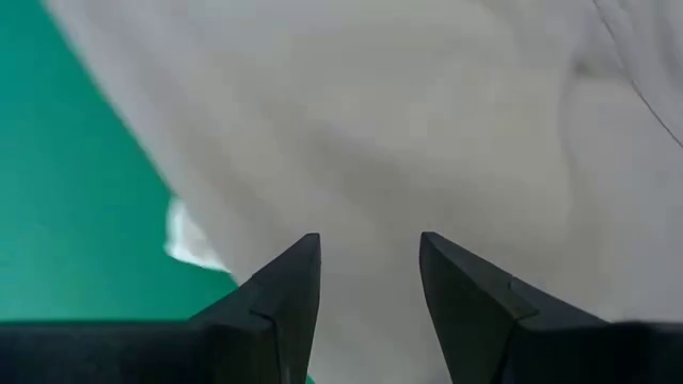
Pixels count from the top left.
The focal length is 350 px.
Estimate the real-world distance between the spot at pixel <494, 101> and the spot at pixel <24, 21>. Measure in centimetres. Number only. 22.4
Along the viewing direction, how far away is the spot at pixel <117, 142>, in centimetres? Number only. 15.7
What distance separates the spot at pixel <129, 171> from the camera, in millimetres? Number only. 156
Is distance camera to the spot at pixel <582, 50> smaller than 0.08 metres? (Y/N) N
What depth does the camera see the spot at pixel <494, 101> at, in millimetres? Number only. 171
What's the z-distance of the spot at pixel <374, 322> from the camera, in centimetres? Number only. 16.0
